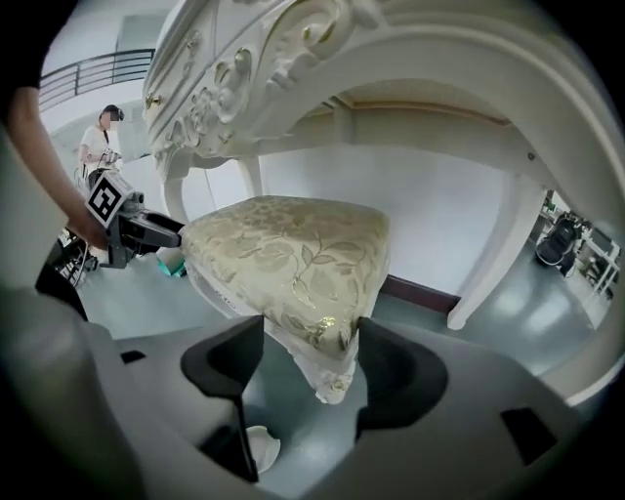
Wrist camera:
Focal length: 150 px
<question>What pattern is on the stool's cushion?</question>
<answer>The cushion has a pattern of leaves and flowers.</answer>
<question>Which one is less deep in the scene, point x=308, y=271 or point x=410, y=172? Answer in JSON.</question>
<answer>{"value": "point x=308, y=271"}</answer>
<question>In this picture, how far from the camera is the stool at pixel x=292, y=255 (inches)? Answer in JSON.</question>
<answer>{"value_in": 4.5}</answer>
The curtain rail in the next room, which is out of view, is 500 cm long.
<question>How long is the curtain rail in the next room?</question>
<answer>The curtain rail in the next room is 500 cm long.</answer>
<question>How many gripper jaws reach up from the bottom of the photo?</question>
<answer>Two jaws</answer>
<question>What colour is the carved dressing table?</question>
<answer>The carved dressing table is white.</answer>
